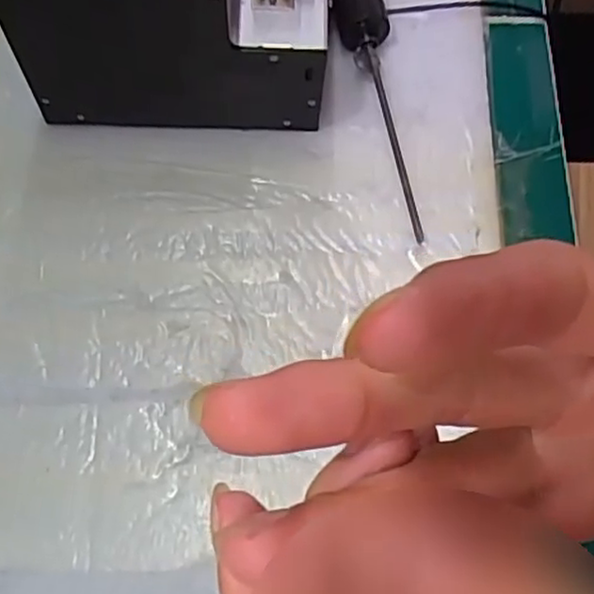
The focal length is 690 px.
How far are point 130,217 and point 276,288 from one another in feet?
0.338

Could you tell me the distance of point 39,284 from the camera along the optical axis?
414 mm

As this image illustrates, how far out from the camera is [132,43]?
380 millimetres

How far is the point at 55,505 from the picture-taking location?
364mm

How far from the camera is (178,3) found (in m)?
0.356

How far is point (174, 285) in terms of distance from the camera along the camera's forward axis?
41.4 cm

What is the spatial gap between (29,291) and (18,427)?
83mm

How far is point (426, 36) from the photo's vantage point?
493mm

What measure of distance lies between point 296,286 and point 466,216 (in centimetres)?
11.7

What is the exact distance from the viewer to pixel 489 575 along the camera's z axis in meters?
0.126

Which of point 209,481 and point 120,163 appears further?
point 120,163

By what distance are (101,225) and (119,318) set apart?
65 mm

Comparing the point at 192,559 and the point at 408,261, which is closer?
the point at 192,559

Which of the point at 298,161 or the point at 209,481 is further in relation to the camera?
the point at 298,161

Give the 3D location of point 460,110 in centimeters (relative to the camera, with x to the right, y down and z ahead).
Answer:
(10.9, -12.5, 47.2)

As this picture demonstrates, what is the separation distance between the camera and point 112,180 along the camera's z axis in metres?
0.442

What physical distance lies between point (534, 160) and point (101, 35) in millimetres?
282

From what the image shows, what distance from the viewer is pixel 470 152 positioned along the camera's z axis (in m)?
0.457

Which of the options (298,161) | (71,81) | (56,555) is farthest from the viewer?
(298,161)

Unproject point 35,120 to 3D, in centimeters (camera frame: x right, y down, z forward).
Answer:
(-17.3, -11.6, 45.2)

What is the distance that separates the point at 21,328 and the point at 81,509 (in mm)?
114

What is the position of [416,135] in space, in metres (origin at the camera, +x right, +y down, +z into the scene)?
(0.077, -0.105, 0.456)

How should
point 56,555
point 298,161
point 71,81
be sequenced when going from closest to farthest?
point 56,555 < point 71,81 < point 298,161
